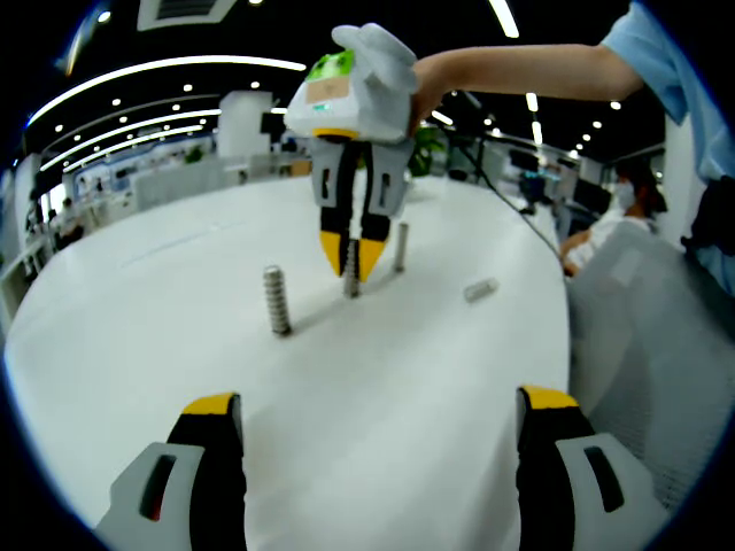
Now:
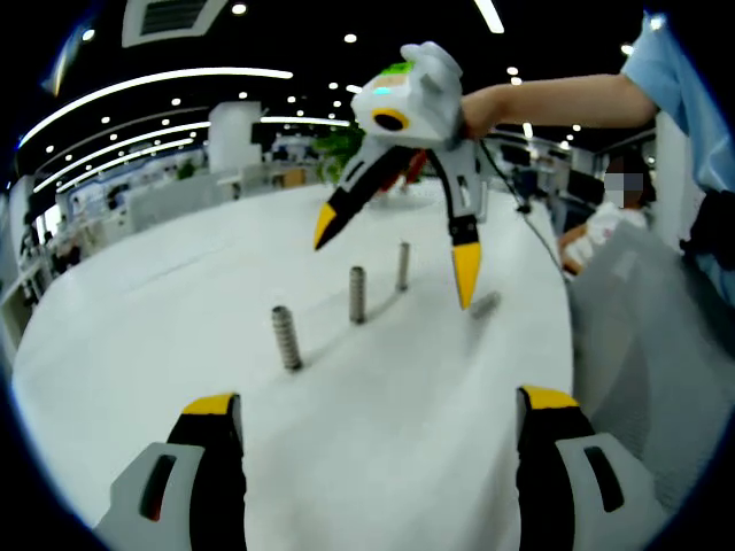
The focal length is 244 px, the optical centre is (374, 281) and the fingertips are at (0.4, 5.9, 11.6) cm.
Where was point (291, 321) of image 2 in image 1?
[282, 282]
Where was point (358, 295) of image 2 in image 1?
[354, 271]
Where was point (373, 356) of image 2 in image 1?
[364, 328]
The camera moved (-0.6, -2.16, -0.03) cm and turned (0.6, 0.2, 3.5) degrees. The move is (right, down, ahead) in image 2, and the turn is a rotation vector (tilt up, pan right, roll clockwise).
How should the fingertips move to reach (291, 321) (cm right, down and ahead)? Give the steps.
Same point in image 1: (282, 282)
Lens distortion: too large to triangulate
Depth: about 16.2 cm
Right of the camera: about -5.8 cm
Down from the camera: about 2.8 cm
From the fingertips = (right, down, depth) - fingertips = (-5.8, 2.8, 16.2) - (0.4, 5.9, 11.6) = (-6.2, -3.1, 4.6) cm
Would closing now pinch that exact spot? no
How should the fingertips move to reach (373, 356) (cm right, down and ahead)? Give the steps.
Same point in image 1: (364, 328)
Lens distortion: small
Without the rotation = (364, 328) rotated by (-0.6, -0.2, -3.5) degrees = (366, 331)
Parallax in y = 331 - 356 = -25 px
Pixels from centre = 331 - 281 = 50 px
Depth = (focal length * move down - pixels from centre * move ahead) / parallax = (244 * (-2.16) - 50 * (-0.03)) / (-25) = (-527.04 - (-1.5)) / (-25) = -525.54 / (-25) = 21.0 cm
Right of the camera: about 0.0 cm
Down from the camera: about 6.7 cm
From the fingertips = (right, down, depth) - fingertips = (0.0, 6.7, 21.0) - (0.4, 5.9, 11.6) = (-0.4, 0.8, 9.4) cm
Would closing now pinch that exact spot? no
